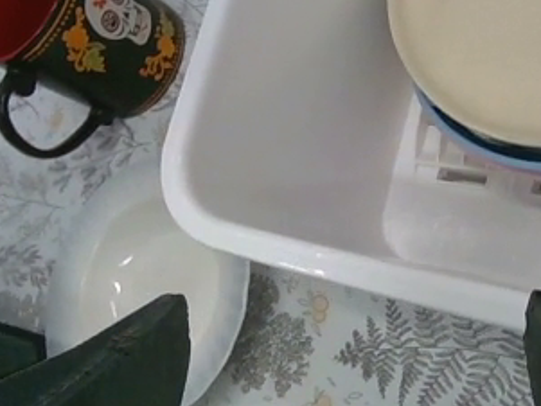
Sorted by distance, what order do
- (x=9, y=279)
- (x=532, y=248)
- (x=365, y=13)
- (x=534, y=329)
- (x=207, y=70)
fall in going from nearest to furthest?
1. (x=534, y=329)
2. (x=207, y=70)
3. (x=532, y=248)
4. (x=365, y=13)
5. (x=9, y=279)

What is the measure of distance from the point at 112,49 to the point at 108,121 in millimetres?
75

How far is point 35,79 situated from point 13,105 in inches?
7.30

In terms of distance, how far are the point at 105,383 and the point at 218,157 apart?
201mm

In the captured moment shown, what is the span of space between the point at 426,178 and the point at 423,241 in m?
0.035

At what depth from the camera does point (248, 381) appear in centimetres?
45.0

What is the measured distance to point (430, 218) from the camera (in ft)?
1.235

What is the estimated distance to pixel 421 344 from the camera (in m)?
0.386

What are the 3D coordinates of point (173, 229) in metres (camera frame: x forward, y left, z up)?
(0.512, 0.067, -0.019)

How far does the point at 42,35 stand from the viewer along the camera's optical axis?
48.8 cm

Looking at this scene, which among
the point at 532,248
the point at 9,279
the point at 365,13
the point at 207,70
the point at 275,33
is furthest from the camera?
the point at 9,279

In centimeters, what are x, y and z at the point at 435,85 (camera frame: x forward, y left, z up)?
(31.3, -7.5, 5.3)

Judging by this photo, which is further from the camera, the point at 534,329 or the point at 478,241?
the point at 478,241

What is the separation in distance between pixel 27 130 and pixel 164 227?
22.6 cm

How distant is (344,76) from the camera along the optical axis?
354 millimetres

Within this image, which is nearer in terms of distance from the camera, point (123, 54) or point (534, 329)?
point (534, 329)

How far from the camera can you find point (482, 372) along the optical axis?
360mm

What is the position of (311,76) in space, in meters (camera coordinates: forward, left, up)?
(0.337, -0.020, 0.060)

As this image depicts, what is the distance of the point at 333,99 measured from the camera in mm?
351

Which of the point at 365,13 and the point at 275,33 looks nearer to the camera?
the point at 275,33

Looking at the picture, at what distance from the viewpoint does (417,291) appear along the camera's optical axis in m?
0.212

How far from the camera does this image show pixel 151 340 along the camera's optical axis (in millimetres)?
125

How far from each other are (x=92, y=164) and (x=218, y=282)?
0.586ft
